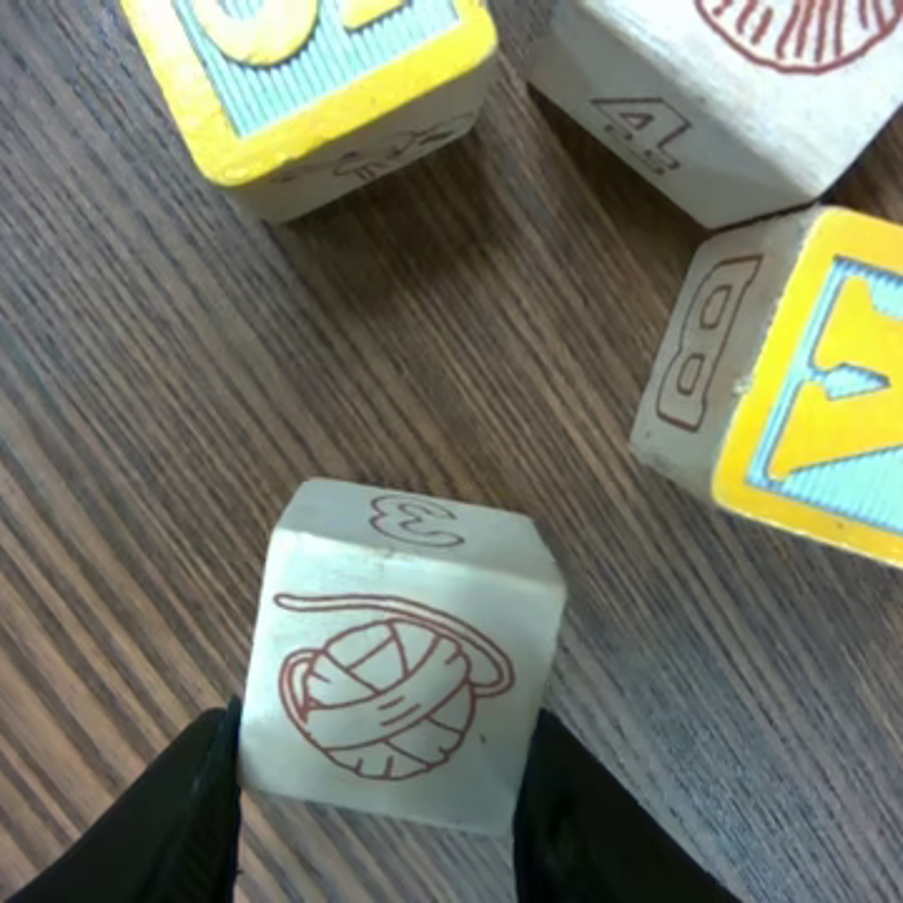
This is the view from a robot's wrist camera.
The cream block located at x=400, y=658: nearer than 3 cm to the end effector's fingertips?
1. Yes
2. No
1
